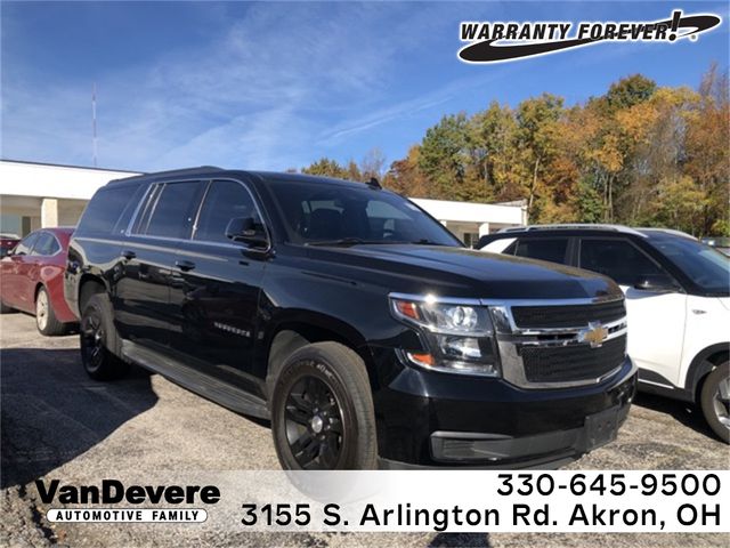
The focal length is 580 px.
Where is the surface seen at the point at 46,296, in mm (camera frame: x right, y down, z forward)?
(-4592, 320, 8312)

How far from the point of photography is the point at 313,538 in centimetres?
301

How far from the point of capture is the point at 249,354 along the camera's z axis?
149 inches

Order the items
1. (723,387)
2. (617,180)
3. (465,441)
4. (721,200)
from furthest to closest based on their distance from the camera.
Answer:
(617,180)
(721,200)
(723,387)
(465,441)

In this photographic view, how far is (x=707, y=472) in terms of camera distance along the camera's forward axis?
4.10 meters

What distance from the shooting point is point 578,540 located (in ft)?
10.3

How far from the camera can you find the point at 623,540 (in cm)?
315

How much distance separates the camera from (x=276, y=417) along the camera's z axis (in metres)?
3.50

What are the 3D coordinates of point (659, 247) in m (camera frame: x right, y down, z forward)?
(2.83, -0.26, 5.54)

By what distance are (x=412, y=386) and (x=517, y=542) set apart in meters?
1.10

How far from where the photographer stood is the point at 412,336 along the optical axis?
9.28 feet

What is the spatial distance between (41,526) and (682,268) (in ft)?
17.4

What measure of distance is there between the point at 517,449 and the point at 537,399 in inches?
10.3

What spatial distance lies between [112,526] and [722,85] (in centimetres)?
4843

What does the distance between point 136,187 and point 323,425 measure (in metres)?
3.70

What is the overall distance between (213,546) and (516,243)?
475 centimetres

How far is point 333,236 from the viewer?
400cm

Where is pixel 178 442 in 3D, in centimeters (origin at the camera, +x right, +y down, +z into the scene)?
(-137, 123, 423)

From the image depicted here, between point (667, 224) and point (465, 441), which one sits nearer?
point (465, 441)

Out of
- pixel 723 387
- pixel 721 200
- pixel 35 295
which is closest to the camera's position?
pixel 723 387

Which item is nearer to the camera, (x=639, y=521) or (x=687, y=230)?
(x=639, y=521)

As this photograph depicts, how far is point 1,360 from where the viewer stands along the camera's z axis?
6.81 meters

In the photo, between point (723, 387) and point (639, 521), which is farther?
point (723, 387)
